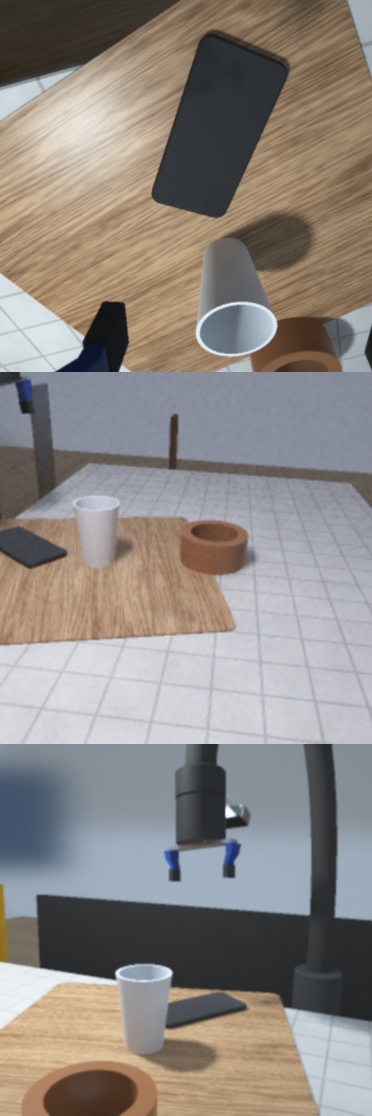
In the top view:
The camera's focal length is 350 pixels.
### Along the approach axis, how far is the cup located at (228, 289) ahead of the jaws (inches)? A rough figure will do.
Still 5 inches.

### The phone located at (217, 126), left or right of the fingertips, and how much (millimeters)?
Just about 19 millimeters to the left.

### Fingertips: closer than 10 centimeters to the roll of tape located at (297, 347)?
no

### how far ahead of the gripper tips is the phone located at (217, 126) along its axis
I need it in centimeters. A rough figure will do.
19 centimeters along the approach axis.

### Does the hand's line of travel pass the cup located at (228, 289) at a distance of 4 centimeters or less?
no

